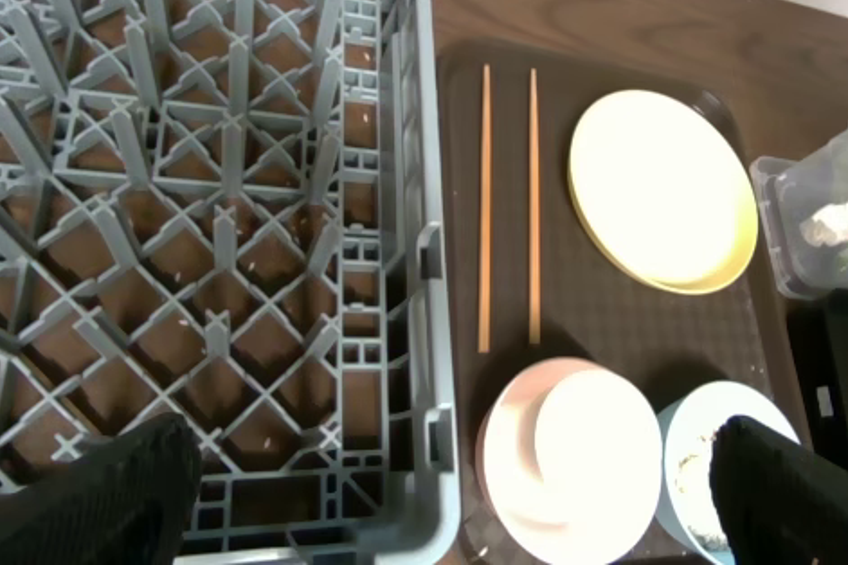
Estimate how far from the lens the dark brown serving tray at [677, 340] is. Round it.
18 in

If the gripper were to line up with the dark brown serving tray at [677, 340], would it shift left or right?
right

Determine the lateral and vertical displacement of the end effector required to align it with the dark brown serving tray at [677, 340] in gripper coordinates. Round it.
7 in right, then 8 in down

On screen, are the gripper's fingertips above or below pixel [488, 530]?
above

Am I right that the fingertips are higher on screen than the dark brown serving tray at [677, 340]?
no

